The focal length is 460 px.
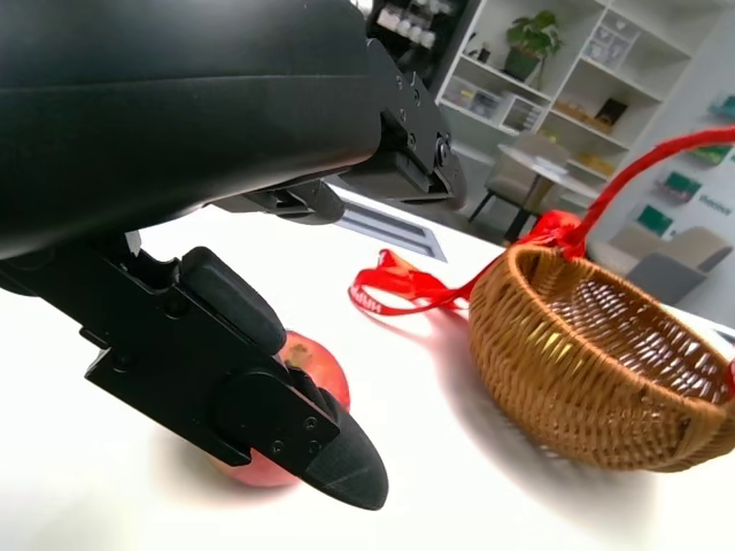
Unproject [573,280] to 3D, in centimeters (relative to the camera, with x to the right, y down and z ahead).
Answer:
(16.2, 0.4, 36.7)

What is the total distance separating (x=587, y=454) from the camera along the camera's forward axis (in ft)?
0.838

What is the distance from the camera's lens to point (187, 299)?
0.087 metres

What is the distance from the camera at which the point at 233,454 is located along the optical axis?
0.098 meters

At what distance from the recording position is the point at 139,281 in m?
0.083

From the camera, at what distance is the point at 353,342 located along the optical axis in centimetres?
29.8

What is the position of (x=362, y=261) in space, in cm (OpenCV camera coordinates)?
(-1.0, -1.3, 41.3)

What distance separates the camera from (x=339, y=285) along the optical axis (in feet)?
1.171

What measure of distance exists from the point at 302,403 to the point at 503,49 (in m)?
3.783

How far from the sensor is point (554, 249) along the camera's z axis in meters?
0.344

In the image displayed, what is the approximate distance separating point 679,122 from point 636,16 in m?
0.800

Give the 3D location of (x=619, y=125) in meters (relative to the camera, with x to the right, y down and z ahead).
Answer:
(1.945, -1.189, 3.576)

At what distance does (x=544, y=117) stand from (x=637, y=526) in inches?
140.90

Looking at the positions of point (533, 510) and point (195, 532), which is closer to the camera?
point (195, 532)

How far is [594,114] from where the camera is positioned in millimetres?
3566

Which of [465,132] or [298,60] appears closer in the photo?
[298,60]

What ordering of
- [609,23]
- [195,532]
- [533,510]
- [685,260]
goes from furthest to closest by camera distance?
[609,23] > [685,260] > [533,510] > [195,532]

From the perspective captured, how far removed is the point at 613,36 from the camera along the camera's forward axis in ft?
10.469

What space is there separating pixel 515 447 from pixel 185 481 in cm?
18.5

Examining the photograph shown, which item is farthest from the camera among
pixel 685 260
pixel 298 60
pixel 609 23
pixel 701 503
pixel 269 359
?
pixel 609 23

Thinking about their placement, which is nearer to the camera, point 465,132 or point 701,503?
point 701,503

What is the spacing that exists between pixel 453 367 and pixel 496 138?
3503 millimetres

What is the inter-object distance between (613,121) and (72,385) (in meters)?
4.154
